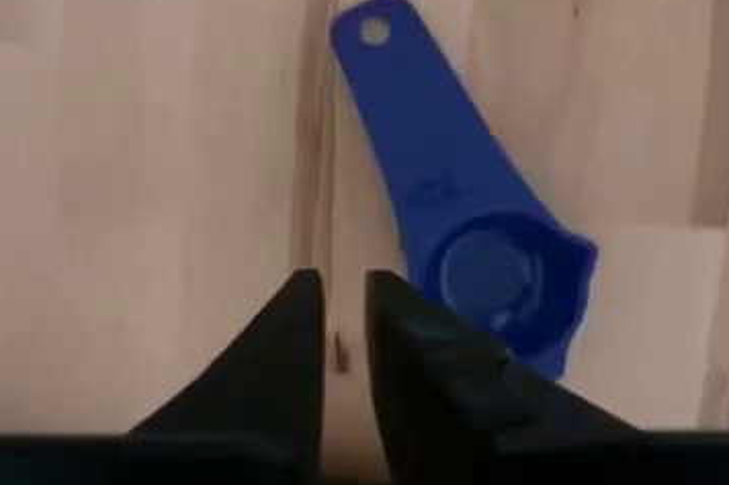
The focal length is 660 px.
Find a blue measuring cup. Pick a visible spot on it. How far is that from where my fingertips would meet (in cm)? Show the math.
Where the fingertips would meet: pixel (350, 293), depth ~ 10.9 cm
Blue measuring cup: pixel (478, 217), depth ~ 20.8 cm
Forward = object depth - fingertip depth = 20.8 - 10.9 = 9.9 cm
Right of the fingertips ~ 5.0 cm
Down from the fingertips ~ -0.7 cm
Distance = sqrt(forward**2 + right**2 + down**2) = sqrt(9.9**2 + 5.0**2 + (-0.7)**2) = 11.1 cm
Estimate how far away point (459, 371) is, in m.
0.070
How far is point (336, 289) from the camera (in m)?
0.235
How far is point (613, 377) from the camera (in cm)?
23.2
